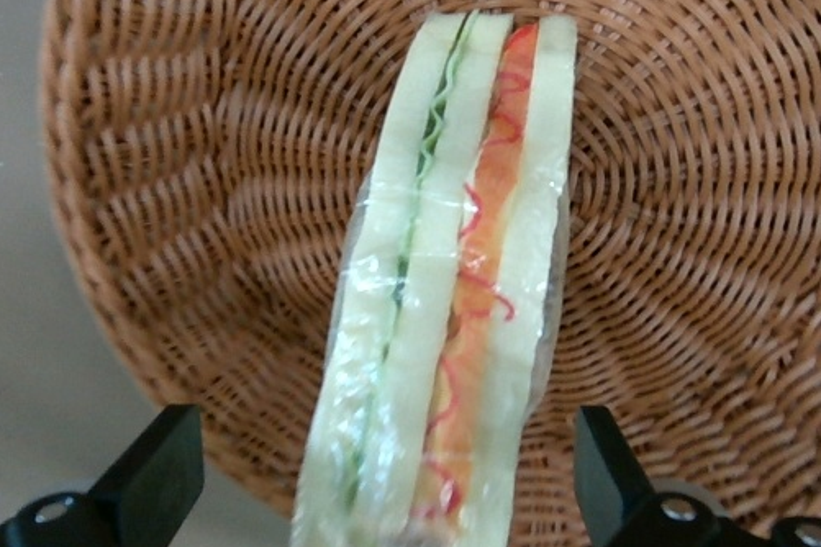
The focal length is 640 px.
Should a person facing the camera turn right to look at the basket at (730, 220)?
No
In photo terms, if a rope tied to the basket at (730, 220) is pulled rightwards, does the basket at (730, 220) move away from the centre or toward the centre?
Away from the centre
